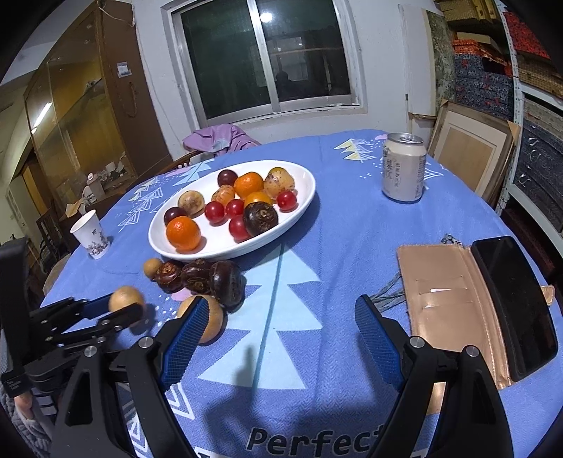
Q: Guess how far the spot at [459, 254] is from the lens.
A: 0.175 m
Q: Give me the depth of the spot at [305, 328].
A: 0.169 m
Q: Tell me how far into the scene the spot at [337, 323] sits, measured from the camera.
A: 0.164 m
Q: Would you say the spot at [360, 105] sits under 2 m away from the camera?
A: yes
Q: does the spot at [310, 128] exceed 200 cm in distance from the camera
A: no
